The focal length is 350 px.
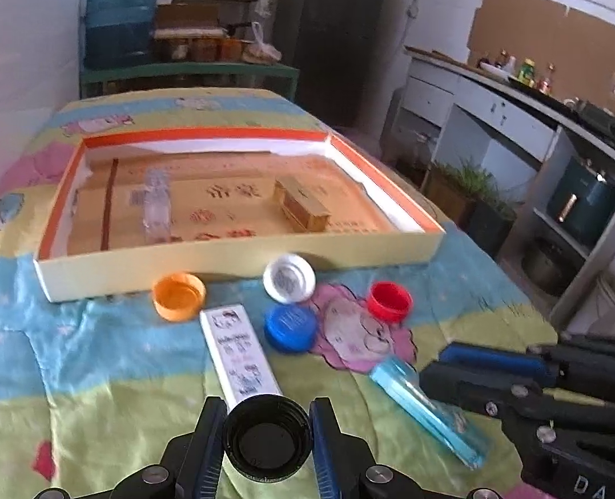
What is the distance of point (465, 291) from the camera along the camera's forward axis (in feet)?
0.92

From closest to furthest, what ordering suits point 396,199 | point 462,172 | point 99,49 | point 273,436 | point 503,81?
point 273,436
point 396,199
point 99,49
point 503,81
point 462,172

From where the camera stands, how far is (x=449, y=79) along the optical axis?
4.396ft

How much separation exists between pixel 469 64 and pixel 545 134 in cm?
100.5

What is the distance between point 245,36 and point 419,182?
155.4 cm

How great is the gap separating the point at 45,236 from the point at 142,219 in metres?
0.09

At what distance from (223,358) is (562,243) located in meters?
1.46

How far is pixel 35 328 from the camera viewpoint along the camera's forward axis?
0.515 ft

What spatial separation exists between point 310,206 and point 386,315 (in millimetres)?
114

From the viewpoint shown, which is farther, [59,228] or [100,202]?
[100,202]

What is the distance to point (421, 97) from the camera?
59.98 inches

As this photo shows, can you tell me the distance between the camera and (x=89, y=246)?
22.3 cm

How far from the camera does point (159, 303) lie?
0.18m

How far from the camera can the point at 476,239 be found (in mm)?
1372

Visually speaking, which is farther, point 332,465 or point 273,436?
point 273,436

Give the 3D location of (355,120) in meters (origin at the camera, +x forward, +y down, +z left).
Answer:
(2.604, -1.017, -0.383)

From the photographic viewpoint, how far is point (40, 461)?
0.331 ft

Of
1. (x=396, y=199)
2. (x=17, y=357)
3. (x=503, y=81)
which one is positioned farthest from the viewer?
(x=503, y=81)

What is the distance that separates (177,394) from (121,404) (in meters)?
0.03

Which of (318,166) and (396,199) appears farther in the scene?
(318,166)

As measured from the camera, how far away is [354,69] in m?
2.32

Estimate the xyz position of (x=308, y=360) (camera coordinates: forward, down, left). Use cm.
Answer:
(18.7, 6.1, -0.1)

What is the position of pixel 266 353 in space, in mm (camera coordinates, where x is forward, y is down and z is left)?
(184, 56, 22)
